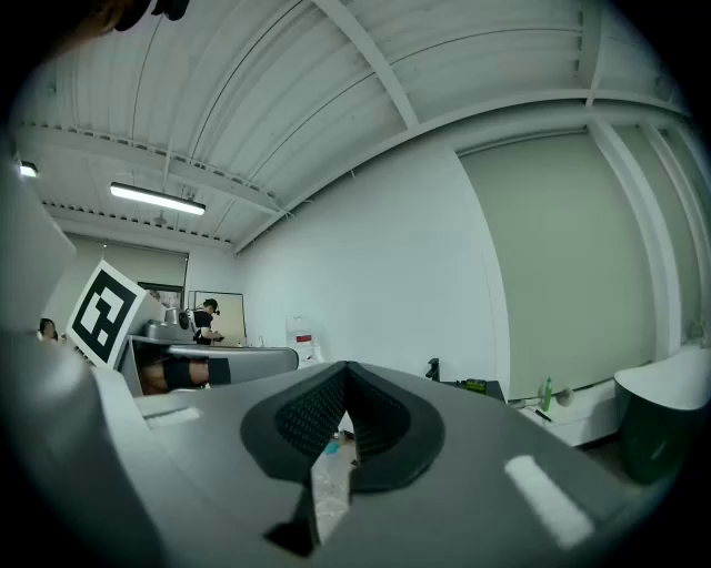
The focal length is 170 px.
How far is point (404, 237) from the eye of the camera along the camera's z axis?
129.0 cm

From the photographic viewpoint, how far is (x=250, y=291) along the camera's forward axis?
2.918 meters

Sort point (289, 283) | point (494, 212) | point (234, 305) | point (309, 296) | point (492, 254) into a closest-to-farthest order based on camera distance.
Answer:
point (492, 254)
point (494, 212)
point (309, 296)
point (289, 283)
point (234, 305)

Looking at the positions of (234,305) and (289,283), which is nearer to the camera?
(289,283)

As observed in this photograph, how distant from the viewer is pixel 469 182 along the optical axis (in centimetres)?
101.4

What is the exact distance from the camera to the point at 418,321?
1.164 m

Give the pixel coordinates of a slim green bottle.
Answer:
[546, 394]

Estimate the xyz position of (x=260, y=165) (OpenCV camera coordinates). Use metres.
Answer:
(-1.090, -1.336, 1.549)

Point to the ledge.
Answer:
(583,401)

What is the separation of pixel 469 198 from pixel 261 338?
320.8cm

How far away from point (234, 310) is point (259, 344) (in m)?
1.023

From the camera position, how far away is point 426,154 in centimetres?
122.9

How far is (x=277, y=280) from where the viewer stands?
2333 mm

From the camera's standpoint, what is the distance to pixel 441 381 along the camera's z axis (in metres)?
1.000

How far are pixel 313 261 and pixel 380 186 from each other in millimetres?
1071

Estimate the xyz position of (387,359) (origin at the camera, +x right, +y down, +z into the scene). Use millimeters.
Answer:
(253, 626, 1258)

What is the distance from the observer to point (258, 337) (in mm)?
2570

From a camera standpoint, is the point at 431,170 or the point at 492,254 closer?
the point at 492,254

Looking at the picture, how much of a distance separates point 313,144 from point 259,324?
8.882ft
